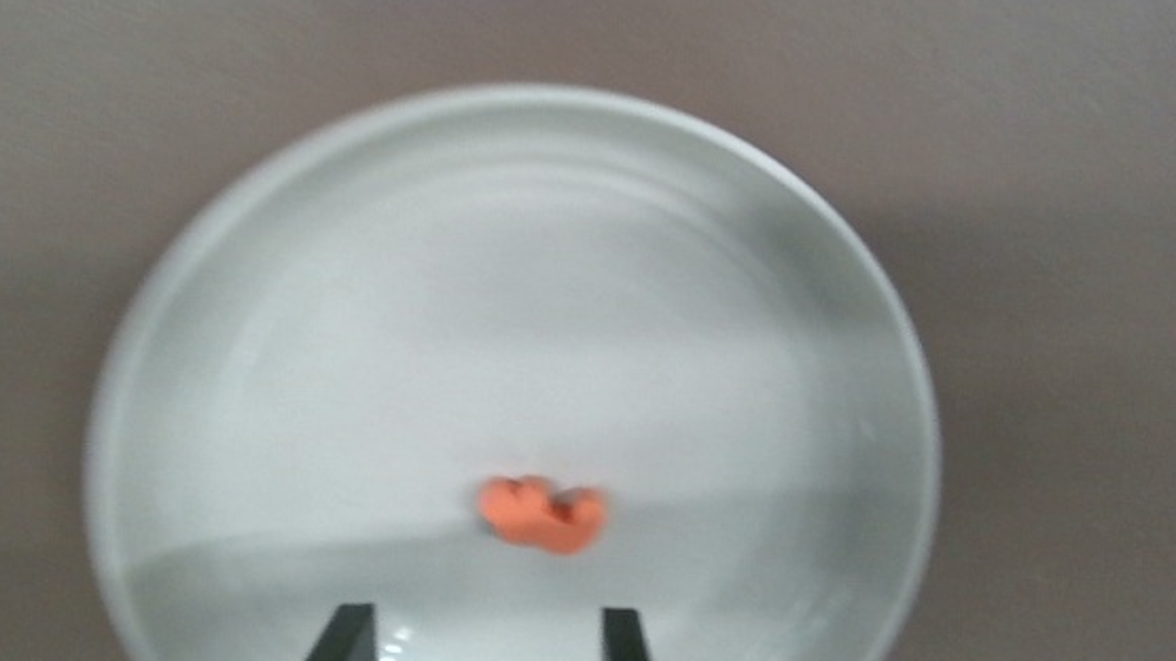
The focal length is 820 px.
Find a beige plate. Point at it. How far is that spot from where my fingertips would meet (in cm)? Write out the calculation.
Where the fingertips would meet: at (491, 655), depth ≈ 16.4 cm
Beige plate: at (795, 291), depth ≈ 19.7 cm
Forward = object depth − fingertip depth = 19.7 − 16.4 = 3.3 cm
Right of the fingertips ≈ 7.1 cm
Down from the fingertips ≈ -7.6 cm
Total distance = √(forward² + right² + down²) = √(3.3² + 7.1² + (-7.6)²) = 10.9 cm
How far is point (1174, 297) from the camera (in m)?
0.219
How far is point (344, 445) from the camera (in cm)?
20.7
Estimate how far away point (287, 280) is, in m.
0.189
